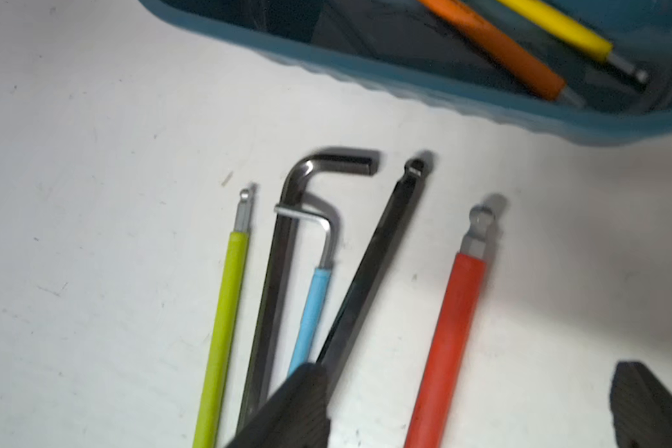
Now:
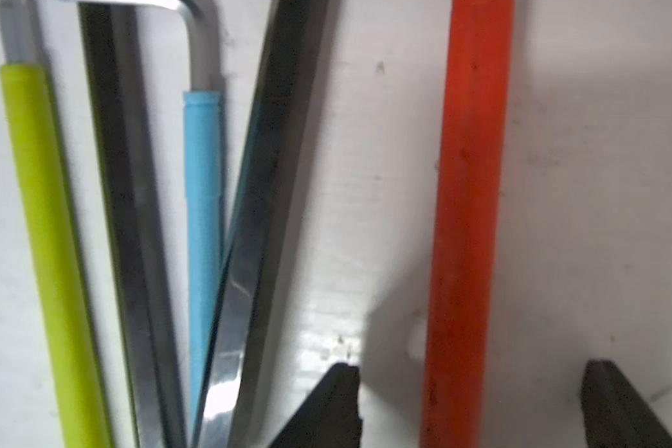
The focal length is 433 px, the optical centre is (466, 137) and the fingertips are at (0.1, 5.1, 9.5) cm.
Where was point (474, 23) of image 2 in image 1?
[462, 275]
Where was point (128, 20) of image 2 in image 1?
[297, 222]
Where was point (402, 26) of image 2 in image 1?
[430, 258]
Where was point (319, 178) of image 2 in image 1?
[370, 331]
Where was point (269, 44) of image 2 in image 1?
[365, 259]
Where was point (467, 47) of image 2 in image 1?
[456, 285]
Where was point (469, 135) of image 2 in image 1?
[450, 328]
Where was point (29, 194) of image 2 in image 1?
[222, 301]
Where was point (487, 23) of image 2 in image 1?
[468, 276]
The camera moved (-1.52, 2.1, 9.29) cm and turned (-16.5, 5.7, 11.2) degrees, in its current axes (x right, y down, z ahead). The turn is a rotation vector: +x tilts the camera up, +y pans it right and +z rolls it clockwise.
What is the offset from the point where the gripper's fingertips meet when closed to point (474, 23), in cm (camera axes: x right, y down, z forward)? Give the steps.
Same point in image 1: (462, 275)
Lens distortion: small, but non-square pixels can throw off triangulation
Depth ≈ 8.4 cm
Right of the camera = (x - centre x) * depth / focal length = (474 - 466) * 8.4 / 433 = 0.2 cm
Down from the camera = (y - centre y) * depth / focal length = (23 - 137) * 8.4 / 433 = -2.2 cm
From the fingertips = (right, down, depth) - fingertips = (0.2, -2.2, 8.4) - (0.1, 5.1, 9.5) = (0.1, -7.3, -1.1) cm
Between the fingers? no
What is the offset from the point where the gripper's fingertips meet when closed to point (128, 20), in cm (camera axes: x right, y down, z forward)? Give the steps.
Same point in image 1: (297, 222)
Lens distortion: small
With the camera's turn undone = (297, 222) rotated by (16.5, -5.7, -11.2) degrees = (259, 134)
Shift in x = 259 - 128 = 131 px
Pixels from centre = 259 - 466 = -207 px
Depth = (focal length * move right - pixels from centre * move ahead) / shift = (433 * (-1.52) - (-207) * 9.29) / 131 = (-658.16 - (-1923.03)) / 131 = 1264.87 / 131 = 9.7 cm
Right of the camera ≈ -7.6 cm
Down from the camera ≈ -2.4 cm
From the fingertips = (right, down, depth) - fingertips = (-7.6, -2.4, 9.7) - (0.1, 5.1, 9.5) = (-7.7, -7.5, 0.2) cm
Between the fingers? no
